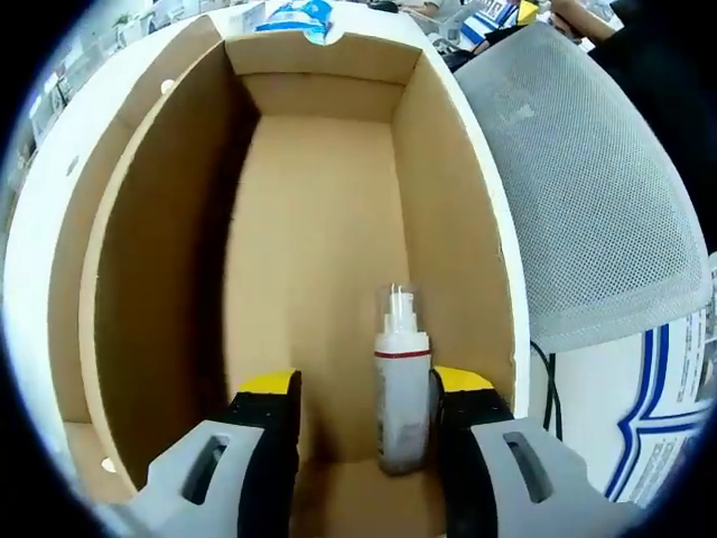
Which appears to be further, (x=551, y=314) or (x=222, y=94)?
(x=551, y=314)

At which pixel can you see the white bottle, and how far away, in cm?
(401, 387), 11.3 cm

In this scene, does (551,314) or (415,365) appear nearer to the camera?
(415,365)

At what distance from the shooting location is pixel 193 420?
0.279 ft

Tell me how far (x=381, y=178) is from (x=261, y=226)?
9.9cm

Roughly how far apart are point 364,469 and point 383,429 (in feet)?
0.153

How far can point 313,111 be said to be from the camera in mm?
176

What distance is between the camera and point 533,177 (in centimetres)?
21.8

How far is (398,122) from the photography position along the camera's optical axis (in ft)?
0.588

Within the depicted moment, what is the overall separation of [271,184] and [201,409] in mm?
161

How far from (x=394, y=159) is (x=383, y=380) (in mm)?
171

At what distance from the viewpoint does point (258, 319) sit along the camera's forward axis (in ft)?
0.435

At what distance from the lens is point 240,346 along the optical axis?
0.411 ft

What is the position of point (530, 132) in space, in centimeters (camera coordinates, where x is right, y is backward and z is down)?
(20.9, -21.3, -17.2)

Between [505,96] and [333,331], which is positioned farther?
[505,96]

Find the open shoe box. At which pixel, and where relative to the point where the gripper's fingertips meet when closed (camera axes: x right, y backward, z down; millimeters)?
(438, 223), offset (42, -3, -74)

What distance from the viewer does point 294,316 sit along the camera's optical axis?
0.456 feet

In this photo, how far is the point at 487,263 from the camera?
88 mm

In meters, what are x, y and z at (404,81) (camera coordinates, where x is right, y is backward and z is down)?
(0.031, -0.148, -0.151)
